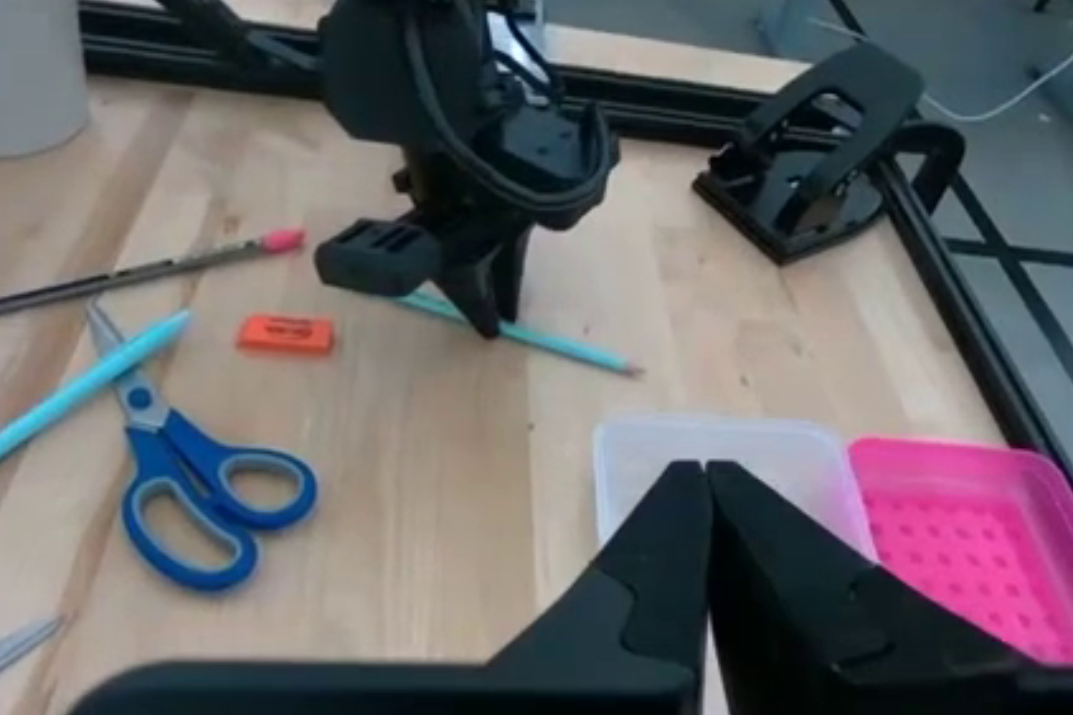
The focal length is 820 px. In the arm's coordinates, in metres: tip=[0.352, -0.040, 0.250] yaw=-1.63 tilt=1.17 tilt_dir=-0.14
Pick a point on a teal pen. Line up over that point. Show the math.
Teal pen: at (140, 348)
Spot straight below the gripper: below the picture
Offset right in the picture ≈ -0.213 m
Offset up in the picture ≈ 0.233 m
Picture right, in the arm's axes = (cos(yaw), sin(yaw)) = (cos(-1.63), sin(-1.63)) = (-0.059, -0.998)
Picture up, in the arm's axes = (-sin(yaw), cos(yaw)) = (0.998, -0.059)
Move = offset right × picture right + offset up × picture up = -0.213 × (-0.059, -0.998) + 0.233 × (0.998, -0.059) = (0.245, 0.199) m
Goal = tip + move = (0.352, -0.040) + (0.245, 0.199) = (0.597, 0.159) m
Distance to move = √(0.245² + 0.199²) = 0.316 m
Lined up already (within 0.02 m)? 0.316 ≥ 0.02, so no
